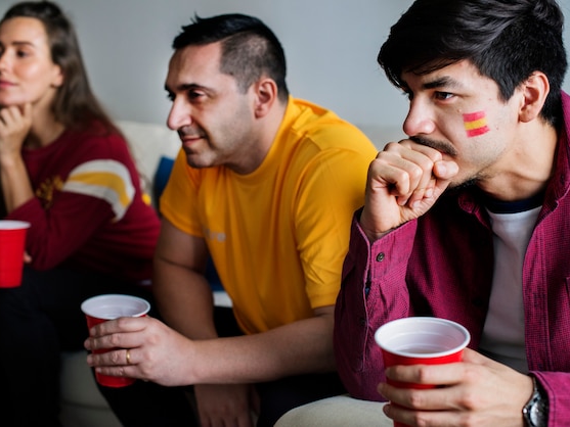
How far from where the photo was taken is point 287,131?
1714 millimetres

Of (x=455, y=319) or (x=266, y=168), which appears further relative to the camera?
(x=266, y=168)

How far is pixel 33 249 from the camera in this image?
78.9 inches

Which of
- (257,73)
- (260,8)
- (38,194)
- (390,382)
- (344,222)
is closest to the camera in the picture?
(390,382)

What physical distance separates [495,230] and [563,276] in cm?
16

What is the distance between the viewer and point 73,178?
2069mm

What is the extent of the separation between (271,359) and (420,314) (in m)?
0.32

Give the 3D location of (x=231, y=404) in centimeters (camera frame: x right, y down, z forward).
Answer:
(-12, 41, 160)

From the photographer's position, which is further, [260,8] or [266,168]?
[260,8]

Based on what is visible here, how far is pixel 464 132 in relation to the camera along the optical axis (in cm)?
117

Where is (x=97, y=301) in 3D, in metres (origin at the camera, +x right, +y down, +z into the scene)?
(-0.39, 0.18, 1.52)

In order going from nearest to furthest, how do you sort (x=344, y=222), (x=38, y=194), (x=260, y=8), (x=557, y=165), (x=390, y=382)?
(x=390, y=382) → (x=557, y=165) → (x=344, y=222) → (x=38, y=194) → (x=260, y=8)

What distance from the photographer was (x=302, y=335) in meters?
1.45

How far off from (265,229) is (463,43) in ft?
2.21

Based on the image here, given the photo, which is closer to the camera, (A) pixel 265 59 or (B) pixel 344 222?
(B) pixel 344 222

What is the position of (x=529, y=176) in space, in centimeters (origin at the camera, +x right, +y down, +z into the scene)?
(41, -6, 122)

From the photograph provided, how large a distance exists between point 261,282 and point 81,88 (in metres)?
1.05

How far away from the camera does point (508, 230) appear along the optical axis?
4.15 feet

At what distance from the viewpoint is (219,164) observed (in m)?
1.76

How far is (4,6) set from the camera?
10.8 ft

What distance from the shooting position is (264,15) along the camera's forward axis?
266cm

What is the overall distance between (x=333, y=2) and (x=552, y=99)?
4.64 ft

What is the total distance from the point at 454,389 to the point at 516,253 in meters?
0.43
